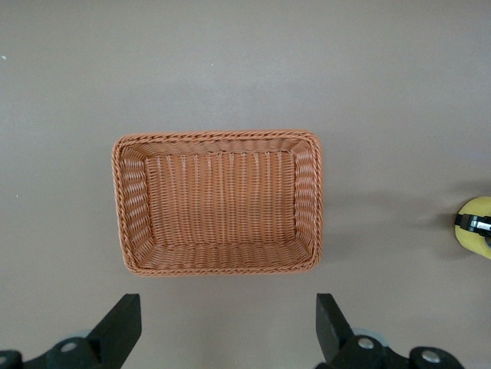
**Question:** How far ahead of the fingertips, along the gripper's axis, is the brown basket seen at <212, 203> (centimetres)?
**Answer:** 38.6

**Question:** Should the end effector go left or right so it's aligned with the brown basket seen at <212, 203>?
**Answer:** left

